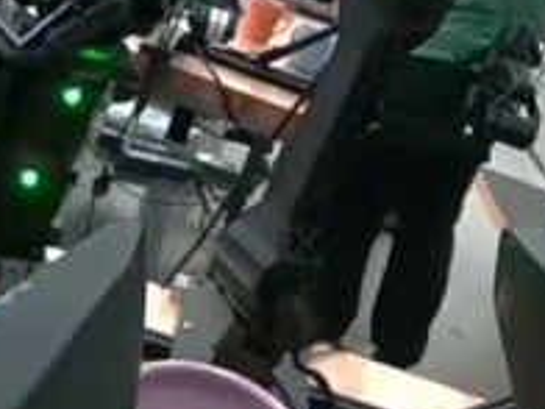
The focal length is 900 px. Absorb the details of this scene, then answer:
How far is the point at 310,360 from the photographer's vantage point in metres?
0.86

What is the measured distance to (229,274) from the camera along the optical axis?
0.75m

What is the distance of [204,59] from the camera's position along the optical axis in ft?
5.65

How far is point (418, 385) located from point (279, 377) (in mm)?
179

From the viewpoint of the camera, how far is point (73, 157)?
1.722 feet

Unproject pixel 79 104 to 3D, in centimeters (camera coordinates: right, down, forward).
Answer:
(-11.0, -5.7, 50.5)

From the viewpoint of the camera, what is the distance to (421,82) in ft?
5.63

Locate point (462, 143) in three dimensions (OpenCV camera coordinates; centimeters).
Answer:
(36.8, -12.2, 175.5)

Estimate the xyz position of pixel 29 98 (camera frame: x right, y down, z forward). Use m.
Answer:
(-0.134, -0.058, 0.489)

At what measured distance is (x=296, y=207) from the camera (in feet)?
2.27

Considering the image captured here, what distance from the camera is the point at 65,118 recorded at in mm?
504

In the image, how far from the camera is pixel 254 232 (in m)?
0.73

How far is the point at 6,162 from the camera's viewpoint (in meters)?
0.50
